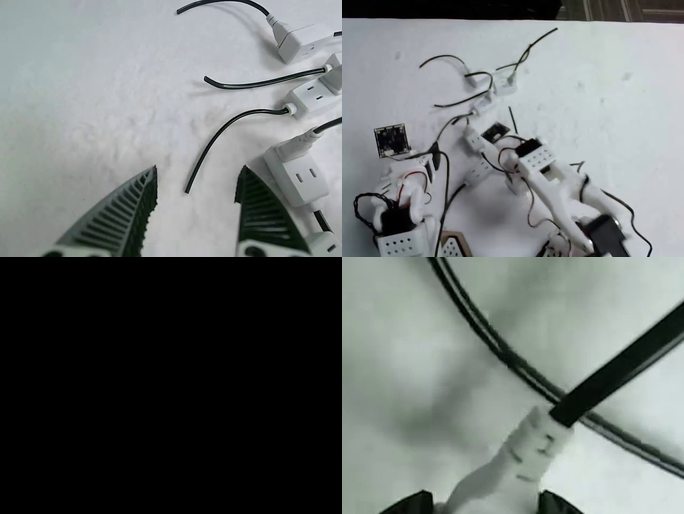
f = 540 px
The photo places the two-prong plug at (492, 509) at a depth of 115 mm.
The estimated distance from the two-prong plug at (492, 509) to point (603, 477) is 34 mm.
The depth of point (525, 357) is 123 mm.
